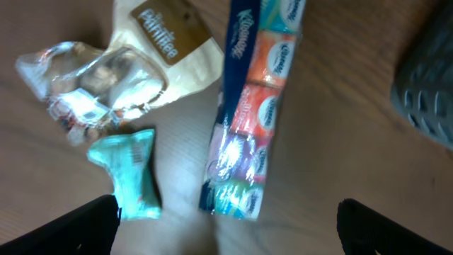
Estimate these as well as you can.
1. For someone looking through this camera's viewfinder, is the green coffee packet at (120, 152) on their left or right?
left
2. To place a caption next to the pasta packet at (100, 87) inside the gap between the pasta packet at (100, 87) and the gripper, should it sit to the right or left of the pasta packet at (100, 87)?
right
3. After mirroring the image top-to-bottom, is the pasta packet at (100, 87) on the left or right side?
left
